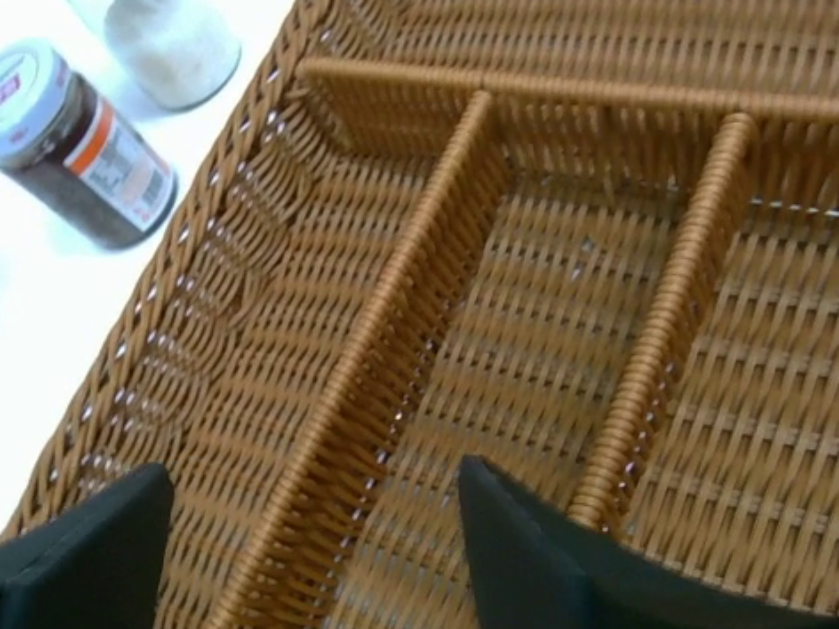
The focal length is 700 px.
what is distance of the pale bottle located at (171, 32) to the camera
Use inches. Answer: 14.5 inches
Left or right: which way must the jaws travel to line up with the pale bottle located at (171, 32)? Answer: Left
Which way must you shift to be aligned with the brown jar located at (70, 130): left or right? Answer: Left
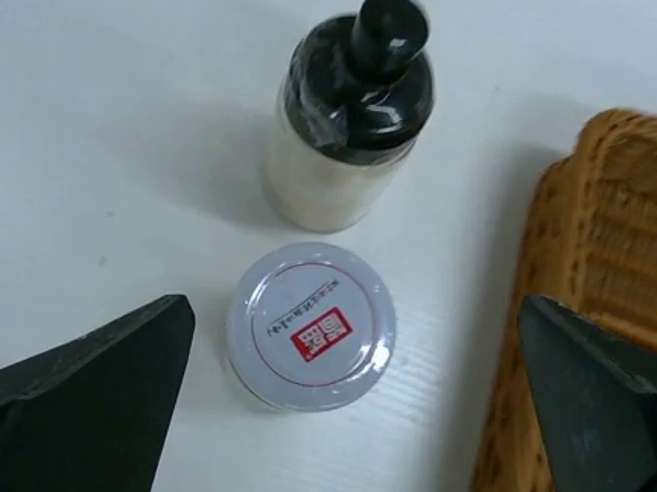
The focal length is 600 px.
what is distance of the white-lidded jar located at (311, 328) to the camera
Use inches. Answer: 8.5 inches
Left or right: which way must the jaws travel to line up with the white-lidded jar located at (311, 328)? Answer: Left
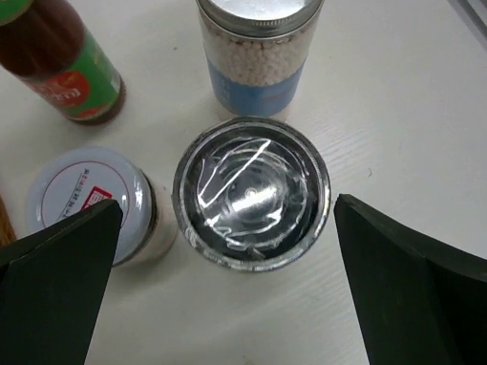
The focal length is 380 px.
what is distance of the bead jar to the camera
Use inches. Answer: 5.9 inches
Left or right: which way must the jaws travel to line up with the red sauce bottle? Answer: Left
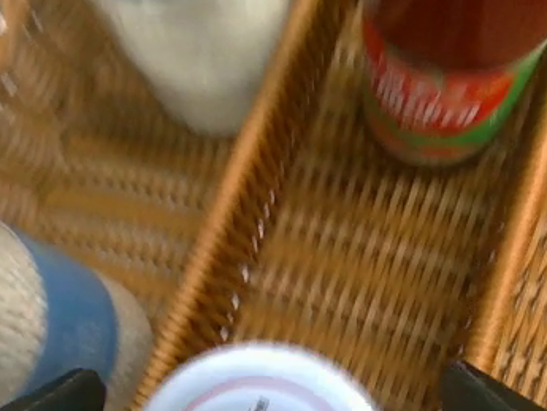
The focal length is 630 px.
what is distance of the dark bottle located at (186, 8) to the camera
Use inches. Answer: 6.7 inches
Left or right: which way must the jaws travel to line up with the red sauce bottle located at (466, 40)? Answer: Right
